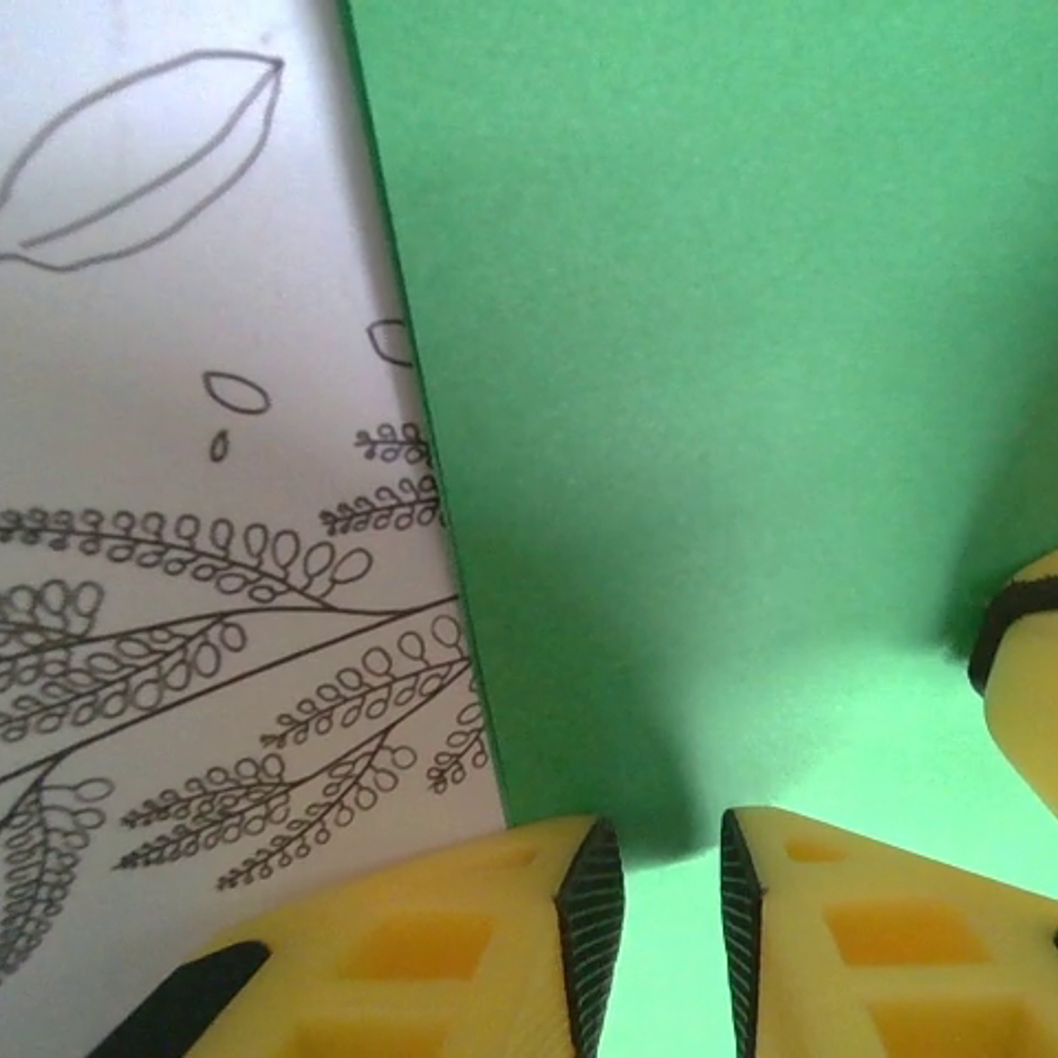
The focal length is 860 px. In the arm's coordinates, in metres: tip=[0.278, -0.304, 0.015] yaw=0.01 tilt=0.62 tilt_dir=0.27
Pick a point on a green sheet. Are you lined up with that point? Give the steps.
Green sheet: pixel (790, 287)
Spot straight below the gripper: (653, 839)
Offset right in the image ≈ 0.015 m
Offset up in the image ≈ 0.058 m
Image right, in the arm's axes = (cos(yaw), sin(yaw)) = (cos(0.01), sin(0.01)) = (1.000, 0.010)
Image up, in the arm's axes = (-sin(yaw), cos(yaw)) = (-0.010, 1.000)
Move = offset right × image right + offset up × image up = 0.015 × (1.000, 0.010) + 0.058 × (-0.010, 1.000) = (0.014, 0.058) m
Goal = tip + move = (0.278, -0.304) + (0.014, 0.058) = (0.292, -0.246) m
Distance to move = √(0.014² + 0.058²) = 0.060 m
Lined up (within 0.02 m)? 0.060 ≥ 0.02, so no
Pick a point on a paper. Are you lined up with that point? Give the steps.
Paper: pixel (206, 710)
Spot straight below the gripper: (653, 839)
Offset right in the image ≈ -0.041 m
Offset up in the image ≈ 0.028 m
Image right, in the arm's axes = (cos(yaw), sin(yaw)) = (cos(0.01), sin(0.01)) = (1.000, 0.010)
Image up, in the arm's axes = (-sin(yaw), cos(yaw)) = (-0.010, 1.000)
Move = offset right × image right + offset up × image up = -0.041 × (1.000, 0.010) + 0.028 × (-0.010, 1.000) = (-0.041, 0.028) m
Goal = tip + move = (0.278, -0.304) + (-0.041, 0.028) = (0.237, -0.276) m
Distance to move = √((-0.041)² + 0.028²) = 0.050 m
Lined up (within 0.02 m)? 0.050 ≥ 0.02, so no
